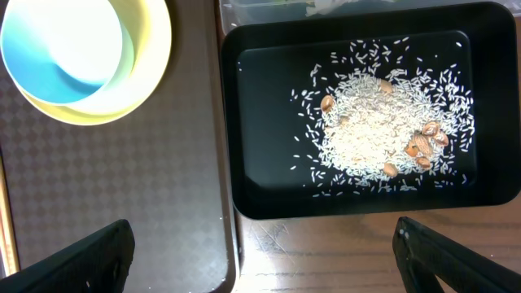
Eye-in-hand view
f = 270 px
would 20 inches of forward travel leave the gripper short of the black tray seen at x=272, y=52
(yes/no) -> no
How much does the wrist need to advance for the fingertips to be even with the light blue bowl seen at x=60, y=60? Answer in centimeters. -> 23.5 centimeters
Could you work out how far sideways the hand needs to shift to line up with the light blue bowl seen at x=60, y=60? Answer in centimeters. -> left: 22.5 centimeters
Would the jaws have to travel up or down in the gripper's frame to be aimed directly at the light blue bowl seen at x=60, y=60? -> up
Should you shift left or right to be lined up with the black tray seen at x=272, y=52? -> right
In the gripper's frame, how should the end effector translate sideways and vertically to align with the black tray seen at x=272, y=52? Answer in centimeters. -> right: 1.4 centimeters, up: 4.4 centimeters
